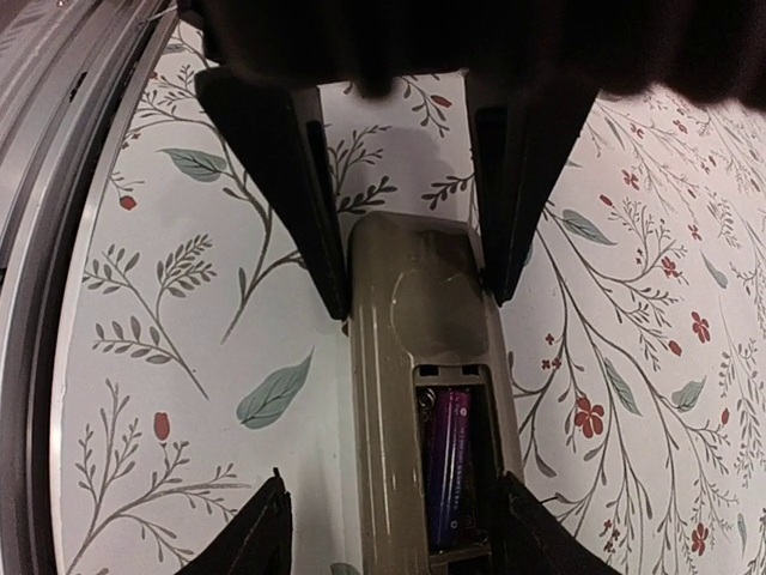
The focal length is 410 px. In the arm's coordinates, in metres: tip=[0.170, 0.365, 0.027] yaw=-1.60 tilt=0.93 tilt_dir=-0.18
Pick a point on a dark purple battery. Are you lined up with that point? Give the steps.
Dark purple battery: pixel (453, 401)
Going straight down, the gripper lands at: (389, 493)
Gap right in the image: about 0.018 m
Gap up in the image: about 0.025 m
Image right, in the arm's axes = (cos(yaw), sin(yaw)) = (cos(-1.60), sin(-1.60)) = (-0.029, -1.000)
Image up, in the arm's axes = (-sin(yaw), cos(yaw)) = (1.000, -0.029)
Move = gap right * image right + gap up * image up = 0.018 * (-0.029, -1.000) + 0.025 * (1.000, -0.029) = (0.024, -0.019) m
New position = tip + move = (0.170, 0.365) + (0.024, -0.019) = (0.194, 0.346) m
Distance to move = sqrt(0.024^2 + (-0.019)^2) = 0.031 m
Lined up (within 0.02 m)? 0.031 >= 0.02, so no
